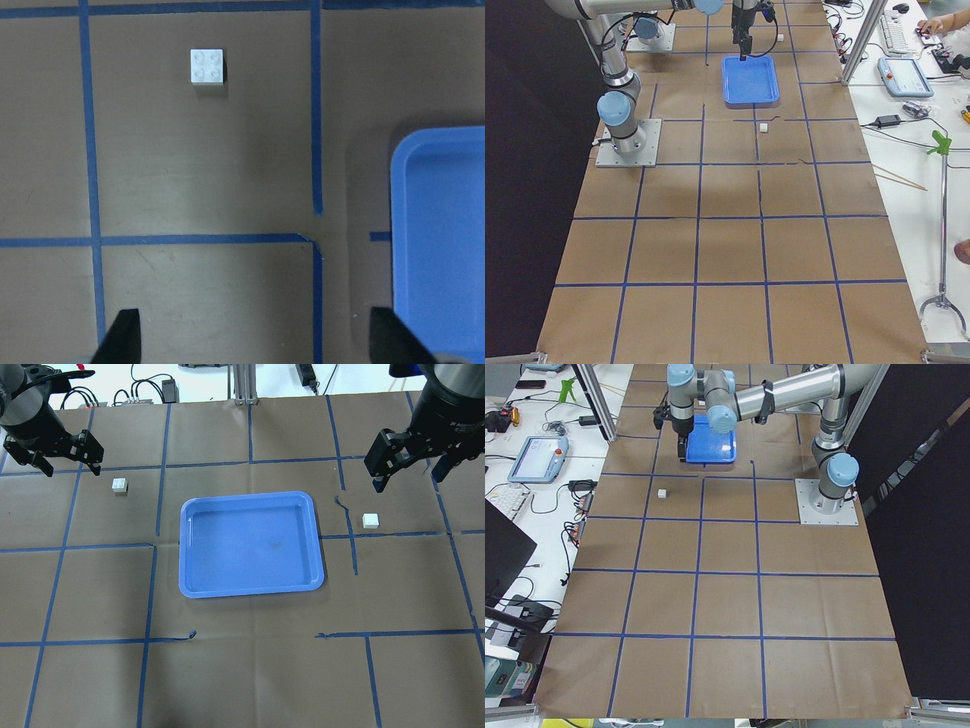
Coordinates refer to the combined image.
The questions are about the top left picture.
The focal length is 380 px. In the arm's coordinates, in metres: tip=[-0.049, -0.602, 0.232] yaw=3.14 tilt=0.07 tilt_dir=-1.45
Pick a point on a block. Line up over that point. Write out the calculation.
Block: pixel (209, 66)
Going straight down, the gripper lands at: (243, 221)
Gap right in the picture ~ -0.030 m
Gap up in the picture ~ 0.161 m
Picture right, in the arm's axes = (cos(yaw), sin(yaw)) = (cos(3.14), sin(3.14)) = (-1.000, 0.002)
Picture up, in the arm's axes = (-sin(yaw), cos(yaw)) = (-0.002, -1.000)
Move = gap right * picture right + gap up * picture up = -0.030 * (-1.000, 0.002) + 0.161 * (-0.002, -1.000) = (0.030, -0.161) m
Goal = tip + move = (-0.049, -0.602) + (0.030, -0.161) = (-0.019, -0.763) m
Distance to move = sqrt(0.030**2 + (-0.161)**2) = 0.164 m
Lined up to begin with (within 0.02 m)? 0.164 >= 0.02, so no
